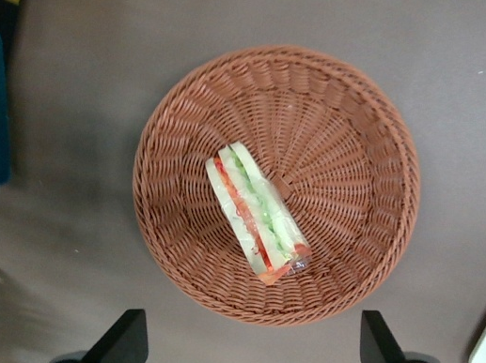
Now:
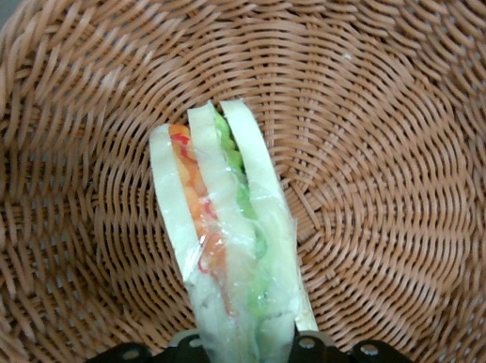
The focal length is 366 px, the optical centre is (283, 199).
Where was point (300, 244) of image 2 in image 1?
[286, 200]
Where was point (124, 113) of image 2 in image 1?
[190, 154]
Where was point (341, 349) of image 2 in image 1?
[317, 248]
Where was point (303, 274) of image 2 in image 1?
[291, 214]
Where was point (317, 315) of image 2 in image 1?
[303, 233]
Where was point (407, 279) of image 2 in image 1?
[342, 208]
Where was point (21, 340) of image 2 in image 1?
[172, 263]
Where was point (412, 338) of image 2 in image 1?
[352, 237]
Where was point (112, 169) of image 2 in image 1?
[190, 182]
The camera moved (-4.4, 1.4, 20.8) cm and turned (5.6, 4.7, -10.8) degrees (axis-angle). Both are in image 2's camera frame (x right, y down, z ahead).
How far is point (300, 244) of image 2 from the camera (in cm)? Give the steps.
Same point in image 1: (286, 200)
Lens distortion: small
Without the rotation = (286, 200) rotated by (-5.6, -4.7, 10.8) degrees = (252, 233)
Shift in x = 252 − 300 = -48 px
Pixels from centre = 252 − 283 = -31 px
Depth = (focal length × move right − pixels from centre × move ahead) ÷ shift = (366 × (-4.4) − (-31) × 20.8) ÷ (-48) = (-1610.4 − (-644.8)) ÷ (-48) = -965.6 ÷ (-48) = 20.1 cm
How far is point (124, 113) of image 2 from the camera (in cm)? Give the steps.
Same point in image 1: (190, 154)
Lens distortion: small
Without the rotation = (190, 154) rotated by (-5.6, -4.7, 10.8) degrees = (165, 170)
Shift in y = 170 − 113 = 57 px
Pixels from centre = 170 − 199 = -29 px
Depth = (focal length × move down − pixels from centre × move ahead) ÷ shift = (366 × 1.4 − (-29) × 20.8) ÷ 57 = (512.4 − (-603.2)) ÷ 57 = 1115.6 ÷ 57 = 19.6 cm
